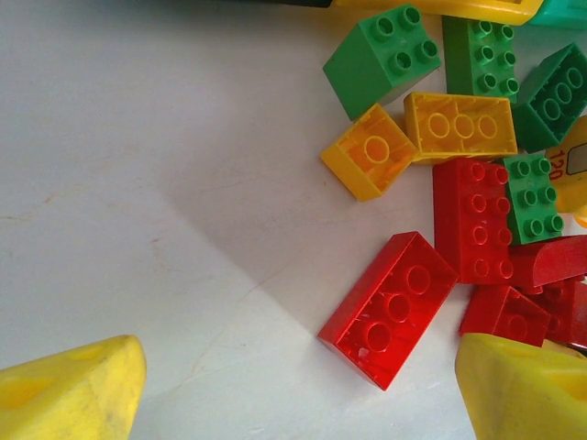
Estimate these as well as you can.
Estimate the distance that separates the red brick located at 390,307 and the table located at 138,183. 12.0 centimetres.
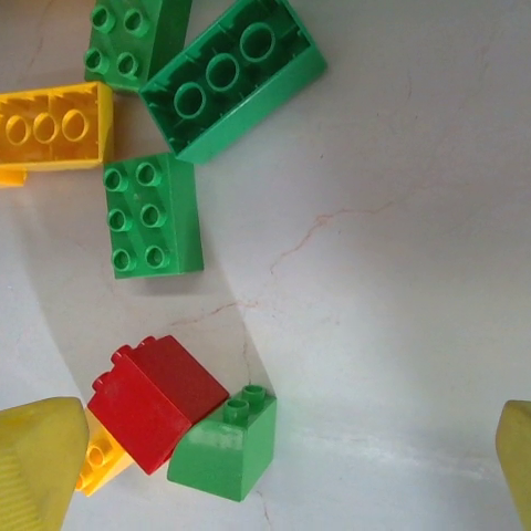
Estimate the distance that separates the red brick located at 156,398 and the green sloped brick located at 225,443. 3.1 centimetres.
